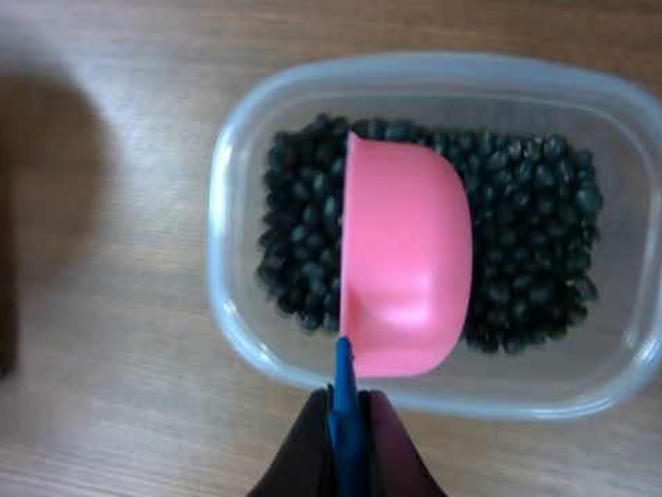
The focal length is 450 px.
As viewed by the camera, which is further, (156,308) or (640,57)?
(156,308)

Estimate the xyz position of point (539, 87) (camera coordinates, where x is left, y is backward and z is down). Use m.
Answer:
(-0.067, -0.140, -0.052)

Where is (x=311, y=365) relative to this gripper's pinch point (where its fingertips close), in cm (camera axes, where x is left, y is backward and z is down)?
(1.1, -7.4, 0.9)

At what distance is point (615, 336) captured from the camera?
5.91 inches

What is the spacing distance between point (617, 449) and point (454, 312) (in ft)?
0.559

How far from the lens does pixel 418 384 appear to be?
0.165 m

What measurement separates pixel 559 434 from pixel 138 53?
29.5 cm

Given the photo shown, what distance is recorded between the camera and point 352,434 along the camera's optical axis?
0.074 metres

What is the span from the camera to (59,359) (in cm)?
27.6

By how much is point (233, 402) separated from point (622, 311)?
0.653 ft

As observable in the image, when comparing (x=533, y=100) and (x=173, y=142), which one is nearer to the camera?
(x=533, y=100)

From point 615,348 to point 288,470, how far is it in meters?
0.134

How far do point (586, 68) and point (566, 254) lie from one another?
8.9 cm

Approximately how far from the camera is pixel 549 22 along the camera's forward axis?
19.9cm

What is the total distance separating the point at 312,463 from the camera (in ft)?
0.205

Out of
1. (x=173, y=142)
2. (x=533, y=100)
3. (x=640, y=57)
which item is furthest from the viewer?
(x=173, y=142)

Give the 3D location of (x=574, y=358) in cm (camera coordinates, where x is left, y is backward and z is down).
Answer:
(-9.0, -16.0, 4.0)

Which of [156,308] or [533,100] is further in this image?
[156,308]

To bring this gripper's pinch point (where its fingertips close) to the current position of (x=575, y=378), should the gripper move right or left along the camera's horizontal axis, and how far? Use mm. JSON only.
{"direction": "right", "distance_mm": 81}

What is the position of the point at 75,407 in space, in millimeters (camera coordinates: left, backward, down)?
(156, -279, 98)

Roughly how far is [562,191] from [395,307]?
0.355ft

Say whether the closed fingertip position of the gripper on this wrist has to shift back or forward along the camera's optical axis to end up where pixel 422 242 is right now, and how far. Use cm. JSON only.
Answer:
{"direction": "forward", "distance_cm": 1.8}

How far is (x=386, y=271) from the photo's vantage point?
0.110 m

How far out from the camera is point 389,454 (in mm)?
65

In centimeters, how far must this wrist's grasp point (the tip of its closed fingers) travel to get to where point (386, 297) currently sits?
2.9

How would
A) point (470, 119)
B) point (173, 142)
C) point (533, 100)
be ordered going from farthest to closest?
point (173, 142), point (470, 119), point (533, 100)

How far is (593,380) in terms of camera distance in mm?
146
